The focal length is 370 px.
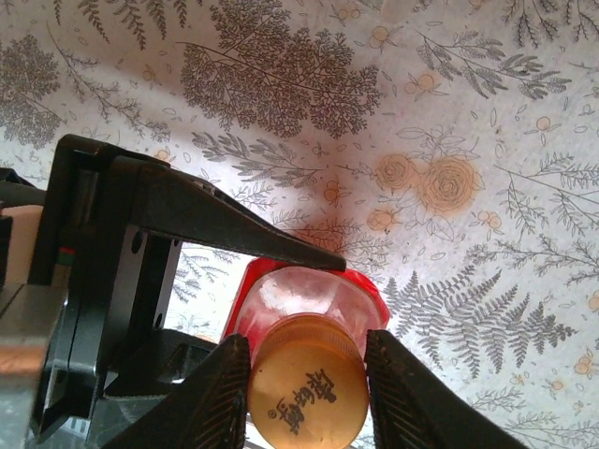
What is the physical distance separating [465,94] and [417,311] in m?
0.176

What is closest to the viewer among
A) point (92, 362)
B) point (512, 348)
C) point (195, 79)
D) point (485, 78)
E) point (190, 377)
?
point (190, 377)

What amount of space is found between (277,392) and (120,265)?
0.064 metres

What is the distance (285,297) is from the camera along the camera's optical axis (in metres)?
0.124

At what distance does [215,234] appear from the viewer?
0.119 metres

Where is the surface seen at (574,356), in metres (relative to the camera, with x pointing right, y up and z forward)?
(0.227, -0.107, 0.300)

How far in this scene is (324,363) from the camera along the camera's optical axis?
85 mm

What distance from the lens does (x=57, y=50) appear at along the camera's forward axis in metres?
0.294

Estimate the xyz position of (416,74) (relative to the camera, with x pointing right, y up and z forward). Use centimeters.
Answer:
(8.4, 11.1, 26.2)

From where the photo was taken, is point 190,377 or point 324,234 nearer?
point 190,377

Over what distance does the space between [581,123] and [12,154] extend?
0.463 m

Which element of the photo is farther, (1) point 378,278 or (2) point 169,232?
(1) point 378,278

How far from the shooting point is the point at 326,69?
27.0 centimetres

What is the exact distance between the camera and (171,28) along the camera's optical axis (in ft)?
0.910

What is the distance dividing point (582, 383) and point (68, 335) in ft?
1.240

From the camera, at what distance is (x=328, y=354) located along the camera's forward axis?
85mm

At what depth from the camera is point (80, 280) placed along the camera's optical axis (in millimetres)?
112

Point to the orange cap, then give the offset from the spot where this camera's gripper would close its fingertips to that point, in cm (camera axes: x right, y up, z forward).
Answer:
(304,398), offset (-0.1, -0.8, -1.1)
